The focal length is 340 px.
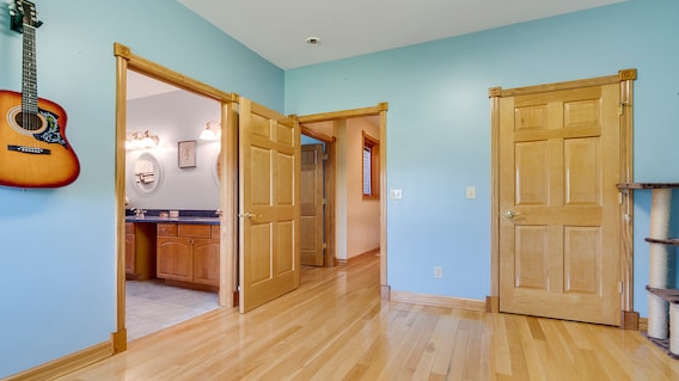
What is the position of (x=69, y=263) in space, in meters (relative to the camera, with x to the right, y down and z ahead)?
(-1.64, 0.44, 2.03)

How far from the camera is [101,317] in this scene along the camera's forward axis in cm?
219

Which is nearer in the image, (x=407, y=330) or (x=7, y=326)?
(x=7, y=326)

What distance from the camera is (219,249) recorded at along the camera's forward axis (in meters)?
3.76

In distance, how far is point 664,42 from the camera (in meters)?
2.84

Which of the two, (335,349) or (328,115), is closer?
(335,349)

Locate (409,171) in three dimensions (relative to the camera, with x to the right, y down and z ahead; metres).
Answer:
(0.72, -0.20, 3.59)

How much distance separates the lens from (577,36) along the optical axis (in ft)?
10.0

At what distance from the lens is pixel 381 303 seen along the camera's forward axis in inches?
137

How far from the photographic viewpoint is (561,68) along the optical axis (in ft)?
10.2

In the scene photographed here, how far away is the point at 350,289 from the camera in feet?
13.1

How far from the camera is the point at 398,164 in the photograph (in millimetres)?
3638

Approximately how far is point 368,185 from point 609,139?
4.52 meters

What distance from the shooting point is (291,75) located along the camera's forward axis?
13.7ft

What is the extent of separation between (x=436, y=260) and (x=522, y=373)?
1441 millimetres

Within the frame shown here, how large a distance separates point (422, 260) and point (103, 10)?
11.0ft

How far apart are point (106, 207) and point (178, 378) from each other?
1.19 meters

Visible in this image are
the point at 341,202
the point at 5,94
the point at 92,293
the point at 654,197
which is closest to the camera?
the point at 5,94

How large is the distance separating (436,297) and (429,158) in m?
1.40

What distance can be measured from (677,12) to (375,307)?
348 cm

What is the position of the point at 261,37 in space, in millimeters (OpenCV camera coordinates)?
(-783, -1525, 3393)

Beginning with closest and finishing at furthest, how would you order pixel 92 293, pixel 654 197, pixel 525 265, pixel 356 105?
1. pixel 92 293
2. pixel 654 197
3. pixel 525 265
4. pixel 356 105

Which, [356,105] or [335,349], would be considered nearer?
[335,349]
